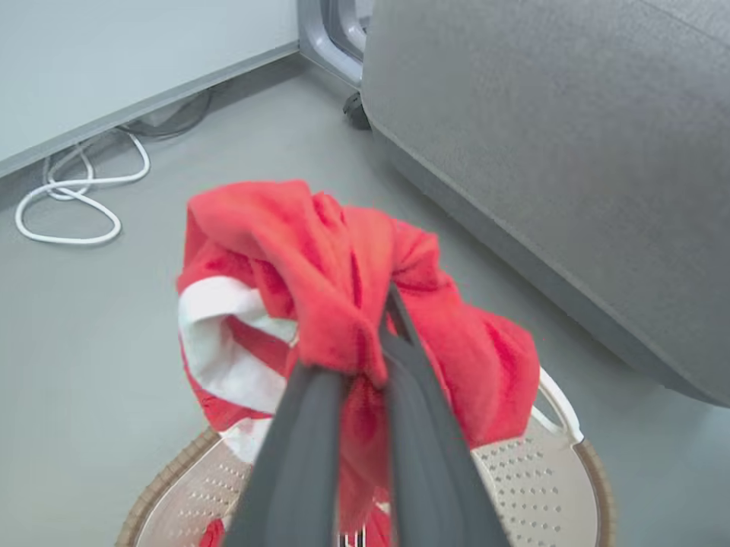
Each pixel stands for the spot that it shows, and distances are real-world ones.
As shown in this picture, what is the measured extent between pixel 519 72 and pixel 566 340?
33.1 cm

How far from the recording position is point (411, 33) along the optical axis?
1.160 feet

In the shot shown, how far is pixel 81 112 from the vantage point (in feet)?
1.565

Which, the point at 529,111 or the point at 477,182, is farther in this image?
the point at 477,182

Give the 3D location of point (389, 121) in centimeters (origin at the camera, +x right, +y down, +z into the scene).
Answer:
(3.1, -18.4, 44.2)

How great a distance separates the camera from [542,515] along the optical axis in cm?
28.5

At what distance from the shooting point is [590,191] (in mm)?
298

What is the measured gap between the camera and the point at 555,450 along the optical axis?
27.5 cm

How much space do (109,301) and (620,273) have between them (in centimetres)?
55.6

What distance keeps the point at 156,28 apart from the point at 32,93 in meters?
0.169

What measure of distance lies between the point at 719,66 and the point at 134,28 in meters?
0.594

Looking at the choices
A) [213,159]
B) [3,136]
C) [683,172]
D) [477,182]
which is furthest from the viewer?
[213,159]

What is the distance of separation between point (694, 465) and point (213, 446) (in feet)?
1.665

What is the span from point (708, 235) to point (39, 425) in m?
0.626

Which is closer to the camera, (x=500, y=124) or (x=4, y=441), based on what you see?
(x=500, y=124)

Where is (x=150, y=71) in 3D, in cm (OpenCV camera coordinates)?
(-29.6, -28.0, 50.1)

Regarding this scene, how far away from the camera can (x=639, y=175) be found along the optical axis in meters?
0.263

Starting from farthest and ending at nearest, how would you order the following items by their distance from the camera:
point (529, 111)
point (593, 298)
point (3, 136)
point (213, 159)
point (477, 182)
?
point (213, 159), point (3, 136), point (477, 182), point (593, 298), point (529, 111)

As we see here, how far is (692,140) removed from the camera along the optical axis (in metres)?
0.231

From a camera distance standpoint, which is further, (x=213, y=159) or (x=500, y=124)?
(x=213, y=159)

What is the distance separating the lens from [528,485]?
0.309 metres

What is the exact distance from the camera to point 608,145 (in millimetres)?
269

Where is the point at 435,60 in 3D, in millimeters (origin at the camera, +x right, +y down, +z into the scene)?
(68, -205, 346)
